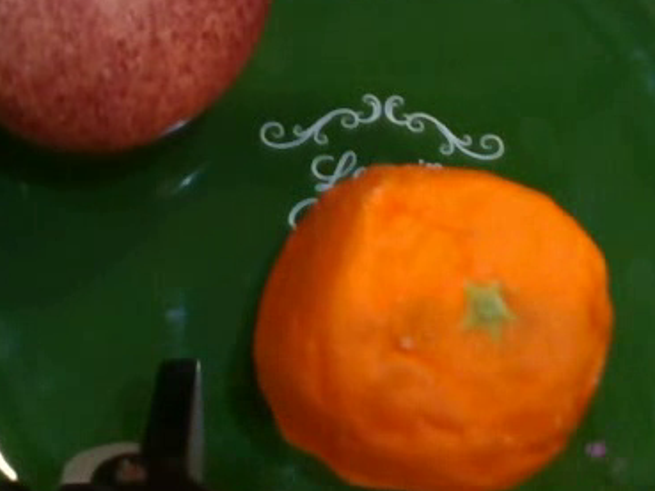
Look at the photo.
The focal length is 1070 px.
The estimated depth of the spot at pixel <588, 176> from the camera is 24.5 cm.
The direct distance between the spot at pixel <339, 410> and the spot at pixel <162, 61> works out to 6.8 cm.
The depth of the spot at pixel <162, 61> is 18.7 cm.
distance from the spot at pixel <483, 272> to the spot at pixel <588, 176> is roughly 7.0 cm
Of the spot at pixel <483, 272> and the spot at pixel <650, 355>, the lower depth value goes to the spot at pixel <483, 272>.
Looking at the spot at pixel <373, 351> and the spot at pixel <622, 257>, the camera sits closer to the spot at pixel <373, 351>.
From the lens, the spot at pixel <339, 410> is about 18.4 cm away.
Taking depth into account, the spot at pixel <622, 257> and the spot at pixel <373, 351> are 8.5 cm apart.
